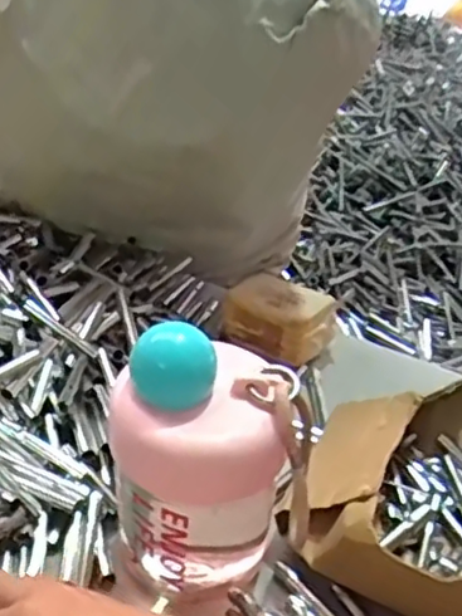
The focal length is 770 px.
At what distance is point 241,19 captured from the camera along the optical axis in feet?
1.621

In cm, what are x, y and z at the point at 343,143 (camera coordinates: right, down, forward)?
(15.7, -23.2, 112.3)

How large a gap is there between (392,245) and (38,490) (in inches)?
28.38

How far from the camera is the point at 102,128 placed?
585 mm

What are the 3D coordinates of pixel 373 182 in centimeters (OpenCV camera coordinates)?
(19.6, -17.3, 110.4)

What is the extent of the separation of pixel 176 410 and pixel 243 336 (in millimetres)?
265

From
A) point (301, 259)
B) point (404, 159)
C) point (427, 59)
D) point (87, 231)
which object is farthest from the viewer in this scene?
point (427, 59)

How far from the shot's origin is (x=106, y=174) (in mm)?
620

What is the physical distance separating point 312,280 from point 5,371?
1.818 feet

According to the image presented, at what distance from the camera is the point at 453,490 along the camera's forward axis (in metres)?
0.502

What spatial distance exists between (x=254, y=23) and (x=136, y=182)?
175mm

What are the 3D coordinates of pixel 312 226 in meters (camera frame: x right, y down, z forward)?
(0.105, -0.104, 1.019)

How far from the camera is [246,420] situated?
37.0cm

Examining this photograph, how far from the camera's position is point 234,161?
1.908ft

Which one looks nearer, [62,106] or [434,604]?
[434,604]

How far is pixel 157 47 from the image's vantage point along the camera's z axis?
53.1cm

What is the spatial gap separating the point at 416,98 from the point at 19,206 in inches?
30.36

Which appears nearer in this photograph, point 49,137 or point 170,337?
point 170,337

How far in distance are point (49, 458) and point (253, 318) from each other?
0.213 m

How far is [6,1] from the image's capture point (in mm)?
556

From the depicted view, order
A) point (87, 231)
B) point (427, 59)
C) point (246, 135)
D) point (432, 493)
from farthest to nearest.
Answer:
point (427, 59) > point (87, 231) > point (246, 135) > point (432, 493)

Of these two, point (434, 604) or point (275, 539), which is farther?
point (275, 539)

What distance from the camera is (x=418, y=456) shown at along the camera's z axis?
20.82 inches
